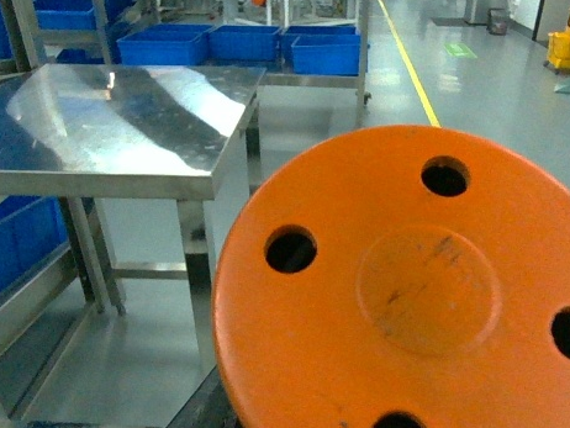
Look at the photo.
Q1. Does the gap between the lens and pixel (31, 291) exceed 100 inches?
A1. No

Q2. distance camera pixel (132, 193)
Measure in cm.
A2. Approx. 70 centimetres

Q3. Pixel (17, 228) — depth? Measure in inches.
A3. Approx. 53 inches

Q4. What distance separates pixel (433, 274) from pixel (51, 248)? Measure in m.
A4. Approx. 1.60 metres

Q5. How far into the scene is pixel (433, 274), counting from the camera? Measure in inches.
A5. Approx. 3 inches

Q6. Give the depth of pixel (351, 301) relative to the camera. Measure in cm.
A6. Approx. 8 centimetres

